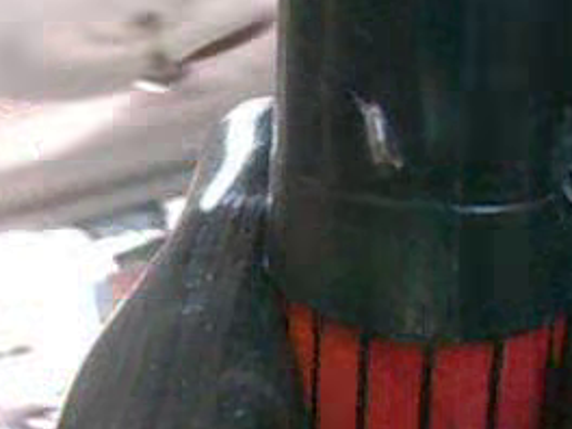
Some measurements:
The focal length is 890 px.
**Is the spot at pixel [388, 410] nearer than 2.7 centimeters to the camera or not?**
no

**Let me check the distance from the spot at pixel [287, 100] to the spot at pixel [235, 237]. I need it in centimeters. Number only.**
1.2

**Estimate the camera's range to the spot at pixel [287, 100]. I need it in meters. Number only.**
0.063

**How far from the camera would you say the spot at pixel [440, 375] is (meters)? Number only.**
0.063

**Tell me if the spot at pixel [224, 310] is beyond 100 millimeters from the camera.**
no

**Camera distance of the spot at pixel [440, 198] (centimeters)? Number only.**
5.8

